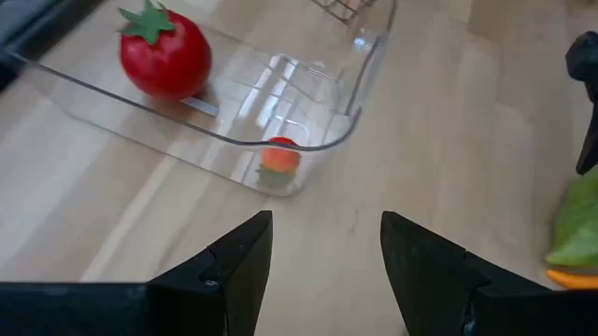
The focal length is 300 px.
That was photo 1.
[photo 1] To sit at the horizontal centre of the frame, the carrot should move left.
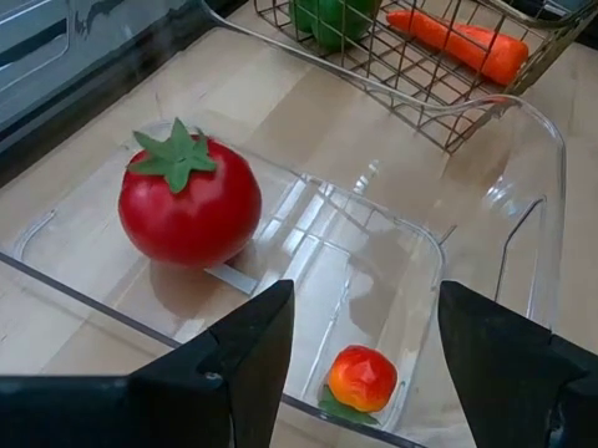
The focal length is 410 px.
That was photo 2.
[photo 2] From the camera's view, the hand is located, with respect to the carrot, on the left.
